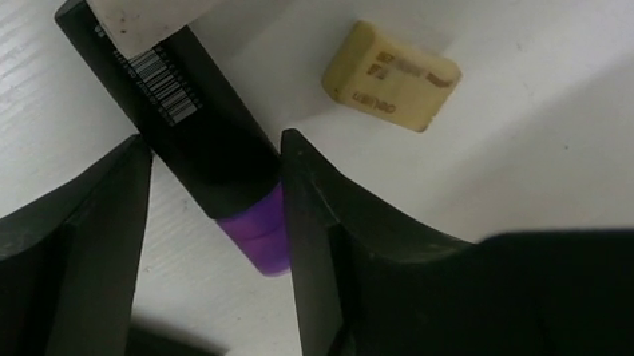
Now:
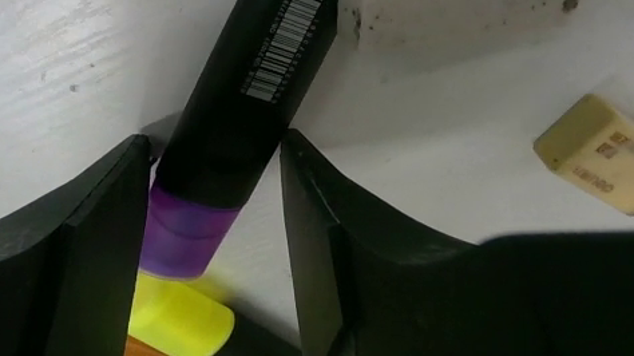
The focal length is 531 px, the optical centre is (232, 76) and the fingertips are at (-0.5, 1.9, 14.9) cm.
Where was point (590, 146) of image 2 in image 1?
[361, 70]
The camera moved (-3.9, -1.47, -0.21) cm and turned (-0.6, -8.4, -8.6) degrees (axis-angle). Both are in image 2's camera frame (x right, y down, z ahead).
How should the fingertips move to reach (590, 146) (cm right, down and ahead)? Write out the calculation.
Same point in image 1: (361, 70)
Lens distortion: small
Corrected for the turn = (361, 70) rotated by (0.6, 8.4, 8.6) degrees = (447, 90)
Parallax in x = 447 - 590 = -143 px
Pixels from centre = 447 - 232 = 215 px
Depth = (focal length · move right - pixels from centre · move ahead) / parallax = (531 · (-3.9) - 215 · (-0.21)) / (-143) = (-2070.9 - (-45.15)) / (-143) = -2025.75 / (-143) = 14.2 cm
Right of the camera = (x - centre x) · depth / focal length = (590 - 232) · 14.2 / 531 = 9.6 cm
Down from the camera = (y - centre y) · depth / focal length = (146 - 76) · 14.2 / 531 = 1.9 cm
From the fingertips = (right, down, depth) - fingertips = (9.6, 1.9, 14.2) - (-0.5, 1.9, 14.9) = (10.1, 0.0, -0.7) cm
Is that point where the fingertips would close? no
